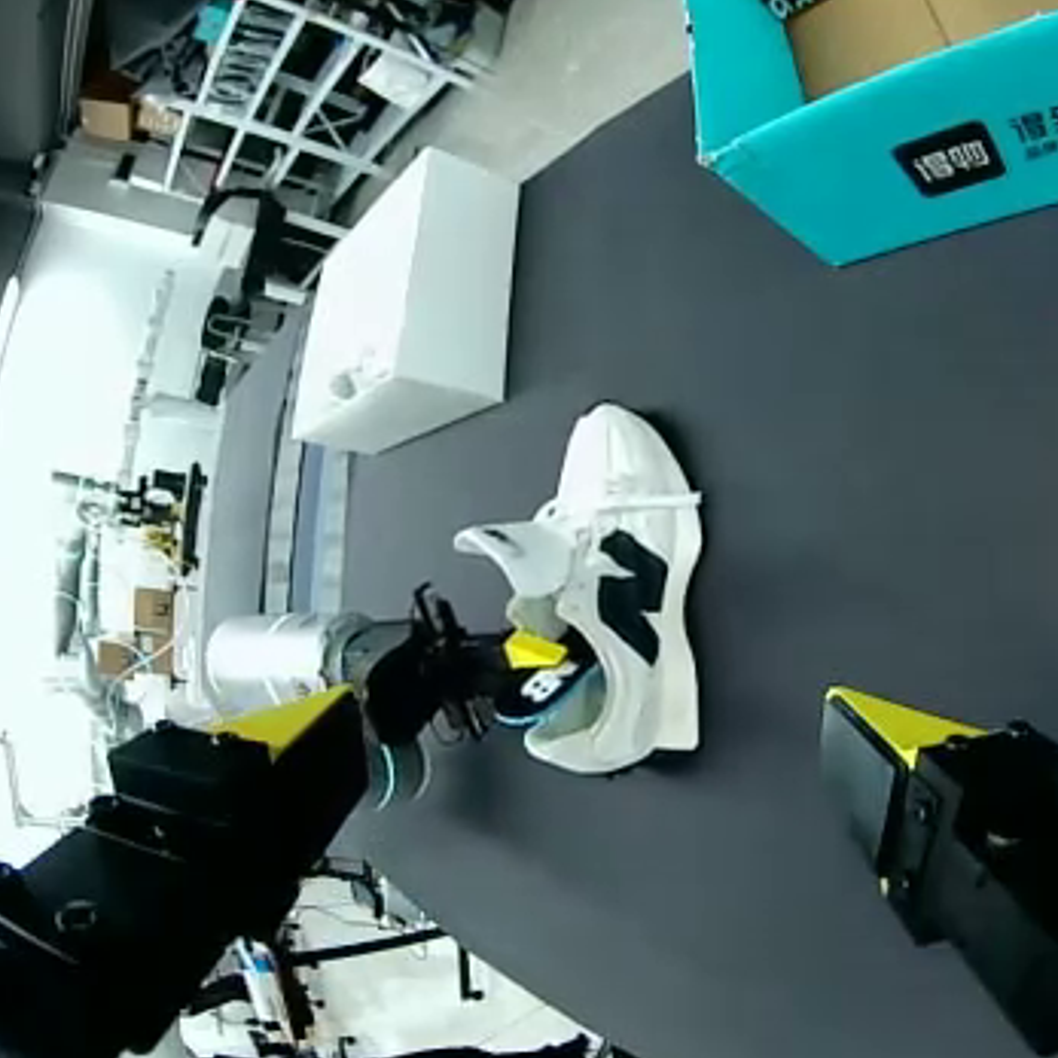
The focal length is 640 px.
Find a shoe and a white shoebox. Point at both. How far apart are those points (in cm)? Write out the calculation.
Shoe: at (599, 568), depth ≈ 43.9 cm
White shoebox: at (410, 312), depth ≈ 64.2 cm
Difference in the image plane ≈ 30.5 cm
Depth difference = 64.2 - 43.9 = 20.3 cm
Total distance = sqrt(difference in the image plane^2 + depth difference^2) = sqrt(30.5^2 + 20.3^2) = 36.6 cm
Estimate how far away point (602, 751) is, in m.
0.405
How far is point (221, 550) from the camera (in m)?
2.024
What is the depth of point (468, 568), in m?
0.727
